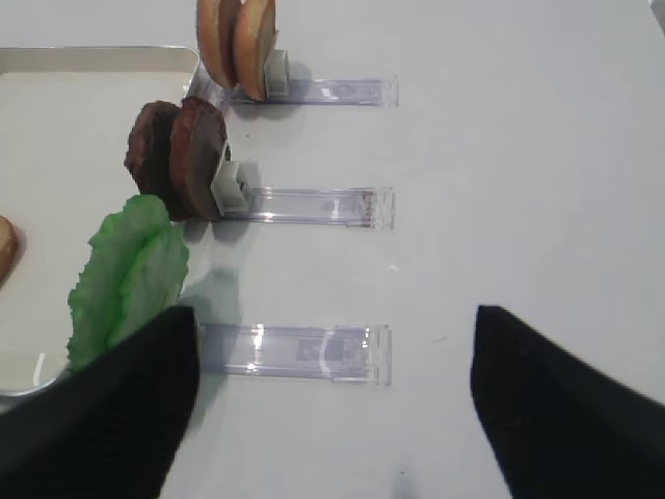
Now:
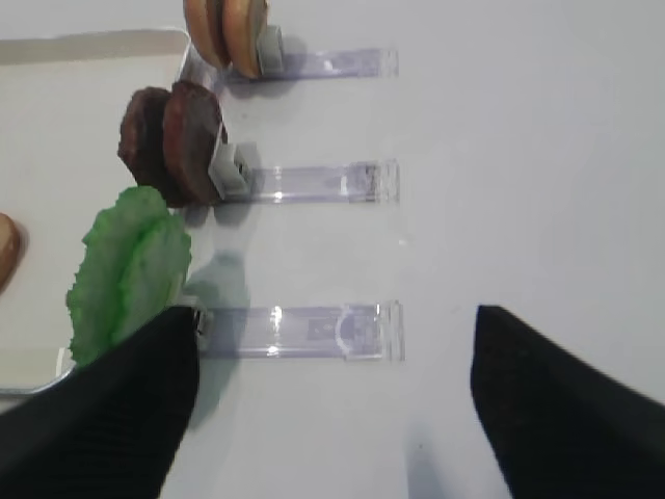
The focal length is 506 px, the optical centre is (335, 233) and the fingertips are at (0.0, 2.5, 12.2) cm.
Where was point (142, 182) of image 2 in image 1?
[147, 192]
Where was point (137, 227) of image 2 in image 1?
[141, 233]
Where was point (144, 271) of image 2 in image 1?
[145, 278]
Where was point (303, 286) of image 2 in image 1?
[295, 306]
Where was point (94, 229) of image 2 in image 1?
[100, 232]
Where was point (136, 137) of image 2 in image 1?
[144, 148]
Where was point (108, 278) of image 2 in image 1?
[110, 281]
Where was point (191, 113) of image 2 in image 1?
[198, 129]
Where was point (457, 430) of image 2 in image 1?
[439, 458]
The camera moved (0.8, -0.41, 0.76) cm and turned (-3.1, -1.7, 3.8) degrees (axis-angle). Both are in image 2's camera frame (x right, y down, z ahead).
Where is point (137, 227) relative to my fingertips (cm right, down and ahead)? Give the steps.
Same point in image 1: (141, 233)
Lens distortion: small
Without the rotation = (141, 233) rotated by (3.1, 1.7, -3.8) degrees = (157, 218)
Parallax in x = 157 − 137 = 20 px
Pixels from centre = 157 − 335 = -178 px
Depth = (focal length × move right − pixels from centre × move ahead) / parallax = (506 × 0.8 − (-178) × 0.76) / 20 = (404.8 − (-135.28)) / 20 = 540.08 / 20 = 27.0 cm
Right of the camera = (x − centre x) × depth / focal length = (137 − 335) × 27.0 / 506 = -10.6 cm
Down from the camera = (y − centre y) × depth / focal length = (227 − 233) × 27.0 / 506 = -0.3 cm
Offset = (right, down, depth) − fingertips = (-10.6, -0.3, 27.0) − (0.0, 2.5, 12.2) = (-10.6, -2.8, 14.8) cm
Is that point where the fingertips would close? no
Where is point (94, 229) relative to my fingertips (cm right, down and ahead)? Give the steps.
Same point in image 1: (100, 232)
Lens distortion: small
Without the rotation = (100, 232) rotated by (3.1, 1.7, -3.8) degrees = (117, 220)
Parallax in x = 117 − 94 = 23 px
Pixels from centre = 117 − 335 = -218 px
Depth = (focal length × move right − pixels from centre × move ahead) / parallax = (506 × 0.8 − (-218) × 0.76) / 23 = (404.8 − (-165.68)) / 23 = 570.48 / 23 = 24.8 cm
Right of the camera = (x − centre x) × depth / focal length = (94 − 335) × 24.8 / 506 = -11.8 cm
Down from the camera = (y − centre y) × depth / focal length = (229 − 233) × 24.8 / 506 = -0.2 cm
Offset = (right, down, depth) − fingertips = (-11.8, -0.2, 24.8) − (0.0, 2.5, 12.2) = (-11.8, -2.7, 12.6) cm
Is that point where the fingertips would close? no
